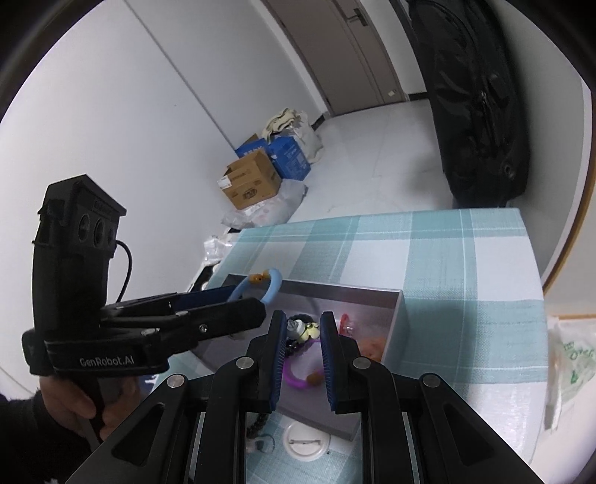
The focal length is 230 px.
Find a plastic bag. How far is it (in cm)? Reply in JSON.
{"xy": [274, 210], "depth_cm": 110.3}
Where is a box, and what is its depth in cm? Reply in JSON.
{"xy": [251, 180], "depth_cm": 109.0}
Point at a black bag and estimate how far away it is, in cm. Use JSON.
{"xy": [472, 136], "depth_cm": 24.5}
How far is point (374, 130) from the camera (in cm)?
150.4
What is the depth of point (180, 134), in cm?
95.1
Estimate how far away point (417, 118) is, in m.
1.371
